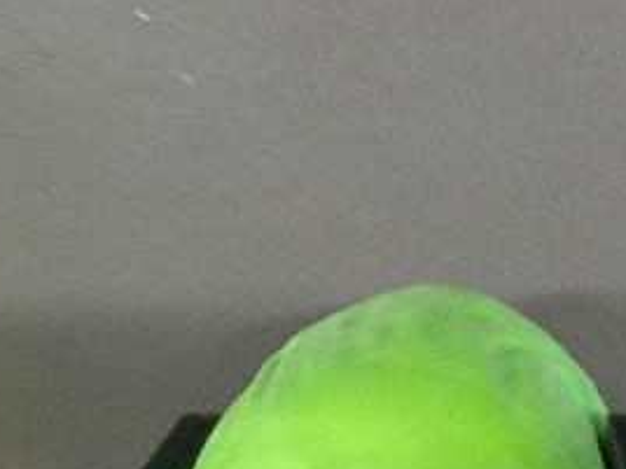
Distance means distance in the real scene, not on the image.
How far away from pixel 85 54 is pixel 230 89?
35mm

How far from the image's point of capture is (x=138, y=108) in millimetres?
213

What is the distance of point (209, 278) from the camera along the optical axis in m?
0.22

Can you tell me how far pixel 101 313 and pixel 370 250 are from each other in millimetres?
65

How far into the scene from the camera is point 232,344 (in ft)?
0.71

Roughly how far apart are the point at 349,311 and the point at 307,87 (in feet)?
0.21

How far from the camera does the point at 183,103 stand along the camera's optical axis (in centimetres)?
21.1

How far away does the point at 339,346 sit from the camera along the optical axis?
14.6cm

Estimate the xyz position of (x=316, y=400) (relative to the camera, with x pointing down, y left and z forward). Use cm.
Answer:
(2.4, -0.1, 13.6)

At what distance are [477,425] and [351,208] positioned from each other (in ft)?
0.28

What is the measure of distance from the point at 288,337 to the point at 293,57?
0.06 m

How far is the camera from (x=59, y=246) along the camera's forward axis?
8.72 inches

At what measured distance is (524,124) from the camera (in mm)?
196

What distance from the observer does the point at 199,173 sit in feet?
0.70

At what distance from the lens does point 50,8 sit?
21.4 cm

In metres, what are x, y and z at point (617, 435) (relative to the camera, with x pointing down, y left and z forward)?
(0.032, -0.048, 0.142)

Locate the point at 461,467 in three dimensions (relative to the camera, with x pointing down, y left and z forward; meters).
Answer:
(0.032, -0.021, 0.126)

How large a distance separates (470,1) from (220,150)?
0.07 meters
